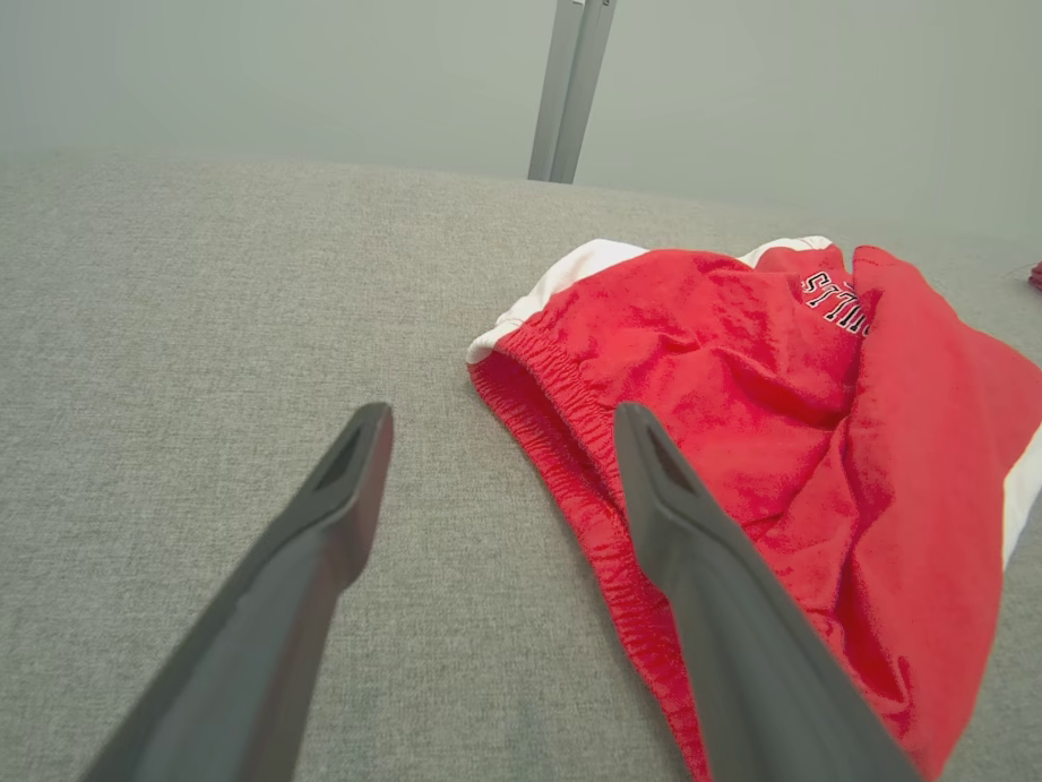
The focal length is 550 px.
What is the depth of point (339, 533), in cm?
7.9
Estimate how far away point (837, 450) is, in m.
0.208
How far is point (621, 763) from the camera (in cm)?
15.7
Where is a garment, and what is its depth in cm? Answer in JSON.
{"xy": [862, 422], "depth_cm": 21.2}
